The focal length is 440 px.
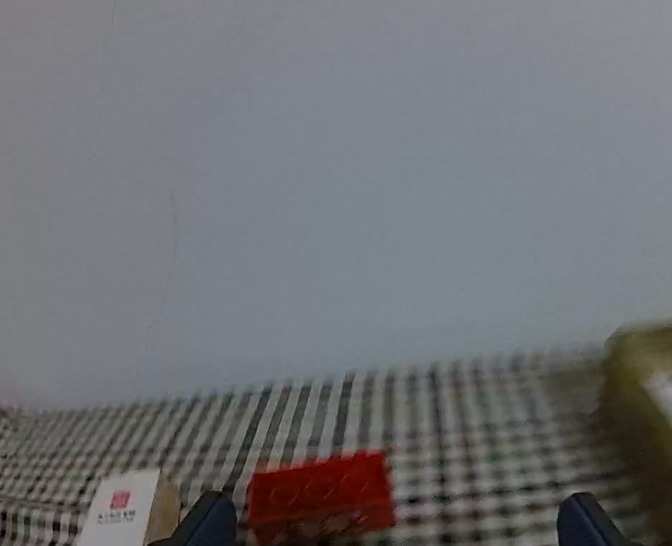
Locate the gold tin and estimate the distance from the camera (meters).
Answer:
(658,447), 0.130 meters

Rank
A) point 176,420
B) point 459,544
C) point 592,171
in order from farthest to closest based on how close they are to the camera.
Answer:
point 176,420, point 592,171, point 459,544

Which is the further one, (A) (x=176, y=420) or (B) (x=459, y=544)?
(A) (x=176, y=420)

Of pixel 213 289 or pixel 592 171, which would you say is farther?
pixel 213 289

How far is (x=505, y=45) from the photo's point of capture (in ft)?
0.665

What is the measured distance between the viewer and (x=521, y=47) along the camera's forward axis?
0.202 metres

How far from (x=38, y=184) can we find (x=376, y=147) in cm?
22.4

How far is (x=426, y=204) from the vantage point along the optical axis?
0.239m

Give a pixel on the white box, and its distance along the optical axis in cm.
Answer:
(117, 526), 15.1 cm

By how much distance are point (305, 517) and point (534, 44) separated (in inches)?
10.05

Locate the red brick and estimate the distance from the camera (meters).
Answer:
(322,499), 0.154 meters

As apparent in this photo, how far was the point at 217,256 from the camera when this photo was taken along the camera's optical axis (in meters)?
0.258

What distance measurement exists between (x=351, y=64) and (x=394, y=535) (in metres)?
0.226

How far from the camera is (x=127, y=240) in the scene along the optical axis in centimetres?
25.8

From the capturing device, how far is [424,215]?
0.241m

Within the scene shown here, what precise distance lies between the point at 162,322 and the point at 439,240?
0.181m

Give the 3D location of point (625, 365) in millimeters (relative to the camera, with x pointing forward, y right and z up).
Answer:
(164, 129, -36)

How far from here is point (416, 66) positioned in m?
0.213

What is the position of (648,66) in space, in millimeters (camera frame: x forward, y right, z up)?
(193, 173, 136)

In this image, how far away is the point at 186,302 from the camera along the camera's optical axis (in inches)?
10.57
